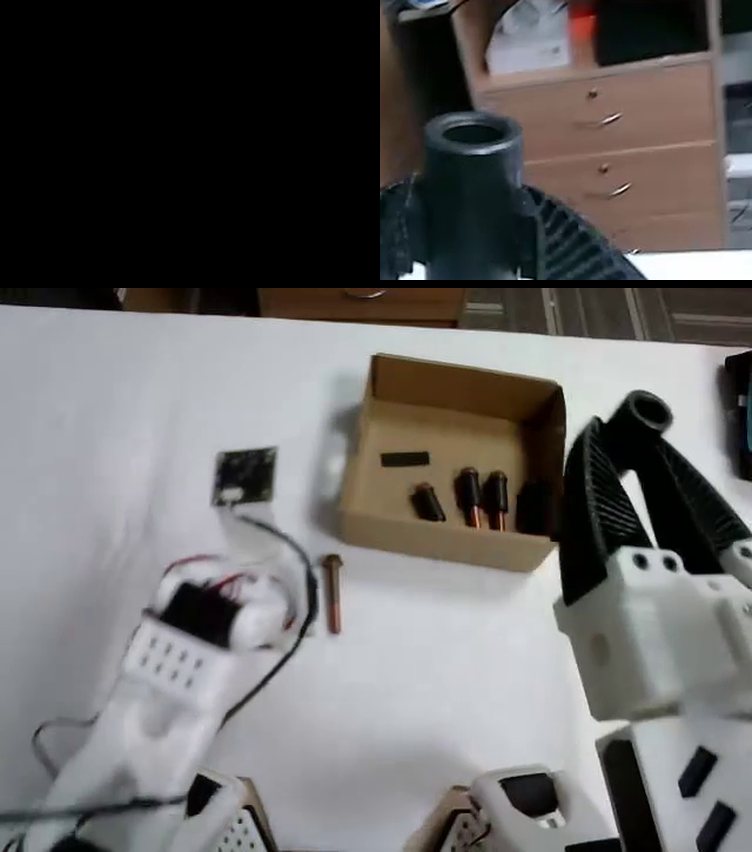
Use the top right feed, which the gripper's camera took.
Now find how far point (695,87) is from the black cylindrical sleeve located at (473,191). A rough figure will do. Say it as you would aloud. One hundred forty-six centimetres
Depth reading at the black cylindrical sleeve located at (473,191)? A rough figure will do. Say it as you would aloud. Thirteen centimetres
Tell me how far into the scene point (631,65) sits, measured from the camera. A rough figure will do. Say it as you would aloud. One hundred fifty-two centimetres
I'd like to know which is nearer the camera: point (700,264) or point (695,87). Point (700,264)
